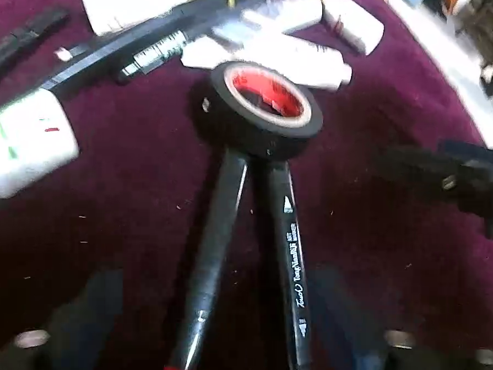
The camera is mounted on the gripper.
Hey, how wide's the tape roll at (258,113)?
[A] 0.26m
[B] 0.10m
[C] 0.06m
[D] 0.16m
Answer: C
If I'm looking through this camera, how far away is the tape roll at (258,113)?
[A] 0.16m
[B] 0.09m
Answer: A
